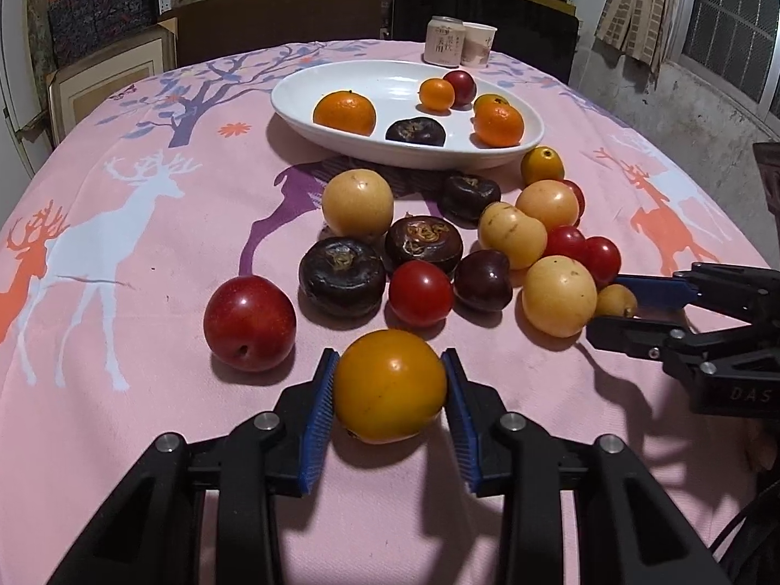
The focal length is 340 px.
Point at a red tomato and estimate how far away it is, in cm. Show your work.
Position in the image: (420, 293)
Endpoints: (394, 271), (445, 318)
Size in pixels = sqrt((445 - 394)^2 + (318 - 271)^2) = 69 px
Actual size: about 3.1 cm
Distance = focal length * actual size / size in pixels = 340 * 3.1 / 69 = 15.3 cm
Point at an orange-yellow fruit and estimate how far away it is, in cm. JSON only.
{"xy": [390, 392], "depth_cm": 9.3}
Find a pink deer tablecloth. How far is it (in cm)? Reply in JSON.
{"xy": [121, 331], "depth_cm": 13.3}
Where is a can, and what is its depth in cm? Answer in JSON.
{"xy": [444, 42], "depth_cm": 45.3}
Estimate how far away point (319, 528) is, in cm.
9.4
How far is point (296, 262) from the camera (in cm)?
17.8
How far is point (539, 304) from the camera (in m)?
0.15
